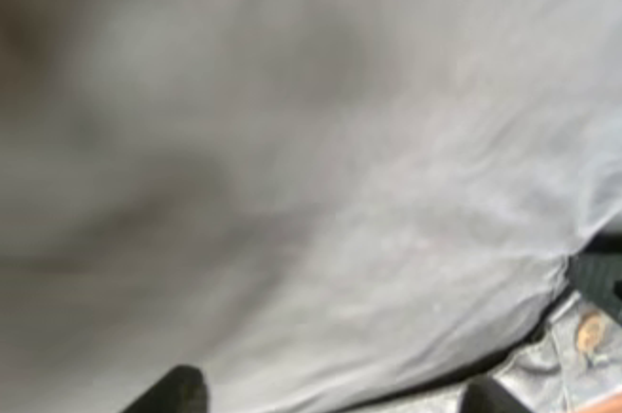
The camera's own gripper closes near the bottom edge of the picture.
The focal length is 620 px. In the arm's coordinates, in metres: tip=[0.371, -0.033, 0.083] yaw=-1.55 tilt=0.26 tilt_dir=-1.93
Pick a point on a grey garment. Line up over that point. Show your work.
Grey garment: pixel (274, 82)
Going straight down, the gripper lands at: (254, 131)
Error right in the picture ≈ 0.005 m
Error up in the picture ≈ 0.014 m
Picture right, in the arm's axes = (cos(yaw), sin(yaw)) = (cos(-1.55), sin(-1.55)) = (0.021, -1.000)
Picture up, in the arm's axes = (-sin(yaw), cos(yaw)) = (1.000, 0.021)
Move = error right × picture right + error up × picture up = 0.005 × (0.021, -1.000) + 0.014 × (1.000, 0.021) = (0.014, -0.005) m
Target = tip + move = (0.371, -0.033) + (0.014, -0.005) = (0.385, -0.038) m
Length of the move = √(0.014² + (-0.005)²) = 0.015 m
Already lined up (within 0.02 m)? 0.015 < 0.02, so yes
